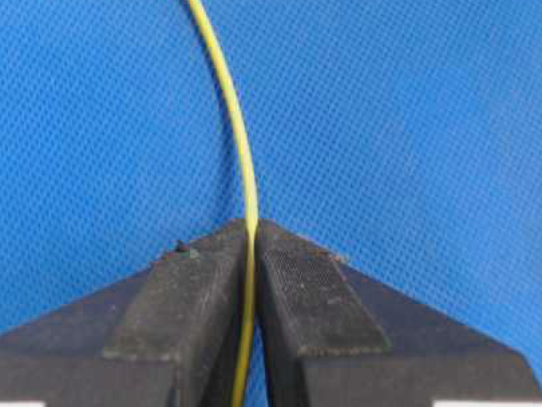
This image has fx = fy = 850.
Any idea how far point x=186, y=2 is from the solder at x=234, y=113? Answer in a sentence. The distance is about 1.0 in.
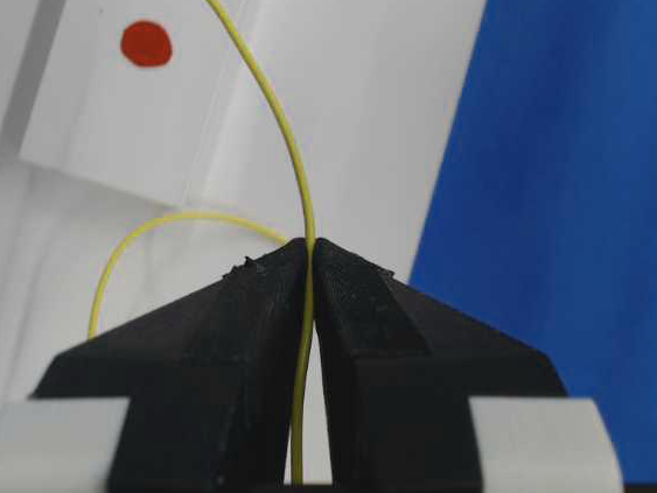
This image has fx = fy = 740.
Any idea how far point x=273, y=206 is from point x=533, y=199? Answer in a sentence. The distance is about 4.0 in.
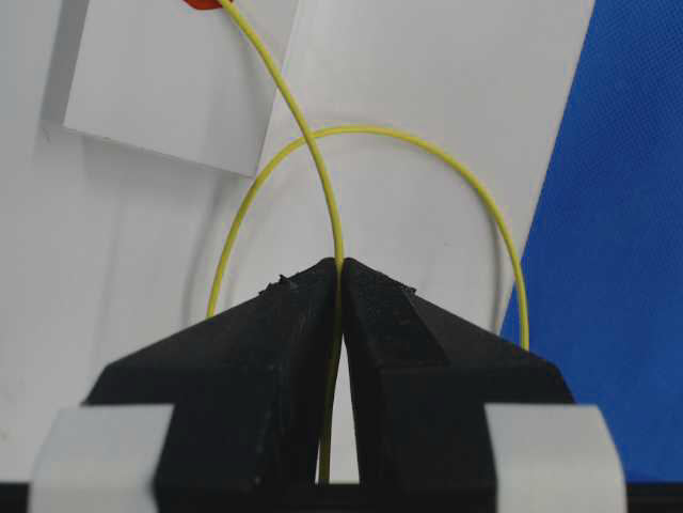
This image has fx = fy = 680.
Any idea how far point x=475, y=291 is from point x=462, y=89? Answer in a sentence. The distance is about 2.5 in.
